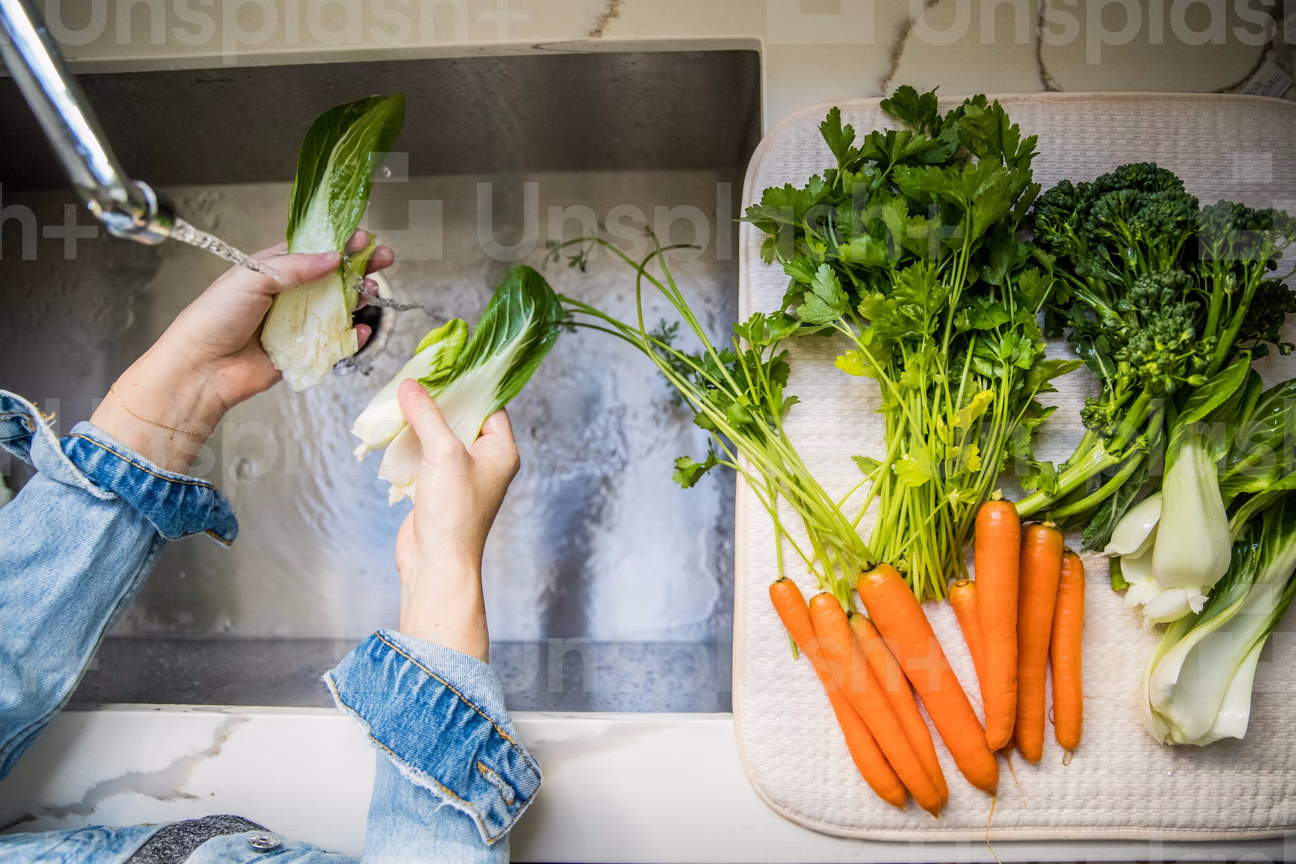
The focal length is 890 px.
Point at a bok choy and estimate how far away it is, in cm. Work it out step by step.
Pixel: (328, 228)
Opposite edges: (294, 389), (362, 99)
Size in pixels = √((362 − 294)² + (389 − 99)²) = 298 px
True size ≈ 17.0 cm
Distance = focal length × true size ÷ size in pixels = 890 × 17.0 ÷ 298 = 50.8 cm
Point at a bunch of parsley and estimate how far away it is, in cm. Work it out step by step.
Pixel: (924, 308)
Opposite edges: (901, 87), (943, 592)
Size in pixels = √((943 − 901)² + (592 − 87)²) = 507 px
True size ≈ 27.4 cm
Distance = focal length × true size ÷ size in pixels = 890 × 27.4 ÷ 507 = 48.1 cm
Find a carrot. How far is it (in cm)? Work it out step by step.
Pixel: (997, 613)
Opposite edges: (997, 747), (1000, 499)
Size in pixels = √((1000 − 997)² + (747 − 499)²) = 248 px
True size ≈ 13.7 cm
Distance = focal length × true size ÷ size in pixels = 890 × 13.7 ÷ 248 = 49.2 cm
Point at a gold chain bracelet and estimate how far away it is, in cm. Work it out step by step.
Pixel: (153, 421)
Opposite edges: (108, 390), (210, 437)
Size in pixels = √((210 − 108)² + (437 − 390)²) = 112 px
True size ≈ 6.4 cm
Distance = focal length × true size ÷ size in pixels = 890 × 6.4 ÷ 112 = 50.9 cm
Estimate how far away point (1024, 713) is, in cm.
50.4
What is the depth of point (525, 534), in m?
0.691
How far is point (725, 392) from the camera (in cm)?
51.4
